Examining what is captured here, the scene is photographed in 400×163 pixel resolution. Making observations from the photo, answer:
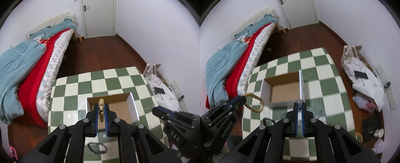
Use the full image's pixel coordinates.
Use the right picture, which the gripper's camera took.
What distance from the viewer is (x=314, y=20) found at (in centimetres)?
159.3

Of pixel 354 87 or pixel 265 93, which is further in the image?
pixel 354 87

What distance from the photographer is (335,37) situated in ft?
3.84

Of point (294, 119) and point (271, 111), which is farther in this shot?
point (271, 111)

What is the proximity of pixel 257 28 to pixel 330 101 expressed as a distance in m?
1.98

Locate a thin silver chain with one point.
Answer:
(299,105)

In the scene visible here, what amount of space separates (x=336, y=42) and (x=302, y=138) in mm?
1434

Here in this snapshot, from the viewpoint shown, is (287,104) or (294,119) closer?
(294,119)

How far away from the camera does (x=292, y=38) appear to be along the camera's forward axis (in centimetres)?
146.5

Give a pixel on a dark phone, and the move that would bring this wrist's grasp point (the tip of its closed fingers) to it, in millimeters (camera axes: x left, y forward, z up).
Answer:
[360, 74], offset (-542, 390, 129)

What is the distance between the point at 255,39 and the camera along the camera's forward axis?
33.14 inches

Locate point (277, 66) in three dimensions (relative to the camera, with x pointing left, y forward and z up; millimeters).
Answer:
(133, 454, 119)

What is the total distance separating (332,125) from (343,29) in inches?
50.12

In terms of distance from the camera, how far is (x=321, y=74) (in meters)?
0.35

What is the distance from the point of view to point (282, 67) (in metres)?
0.43

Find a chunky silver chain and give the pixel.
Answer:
(323, 114)

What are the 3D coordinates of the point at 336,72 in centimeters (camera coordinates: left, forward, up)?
(-17.6, 33.3, 5.8)

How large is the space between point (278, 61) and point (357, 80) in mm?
652

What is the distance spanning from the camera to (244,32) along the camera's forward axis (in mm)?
1360

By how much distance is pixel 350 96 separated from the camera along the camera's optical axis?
0.66m
